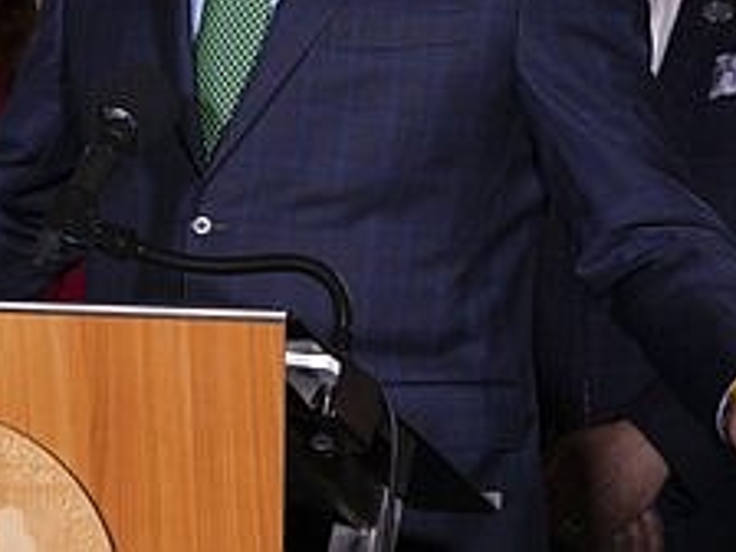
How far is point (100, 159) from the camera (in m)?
5.250
